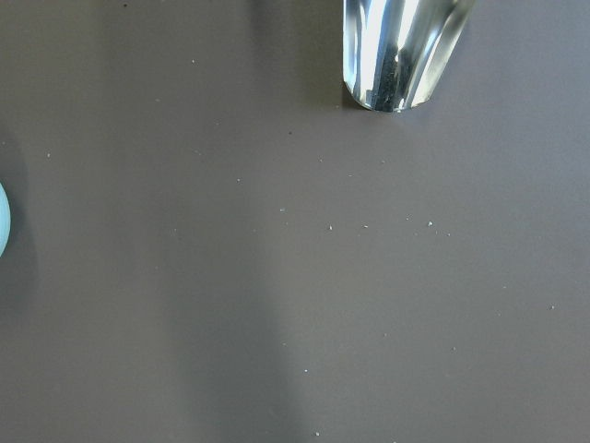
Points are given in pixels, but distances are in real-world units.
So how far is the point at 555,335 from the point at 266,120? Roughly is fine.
Approximately 295 millimetres.

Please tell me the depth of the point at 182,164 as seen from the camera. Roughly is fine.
Approximately 351 millimetres.

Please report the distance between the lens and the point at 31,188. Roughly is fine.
Approximately 357 millimetres.

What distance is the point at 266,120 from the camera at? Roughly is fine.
Approximately 346 millimetres.

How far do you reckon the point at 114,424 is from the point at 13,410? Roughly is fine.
Approximately 91 millimetres.

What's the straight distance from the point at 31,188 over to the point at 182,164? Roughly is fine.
Approximately 130 millimetres.

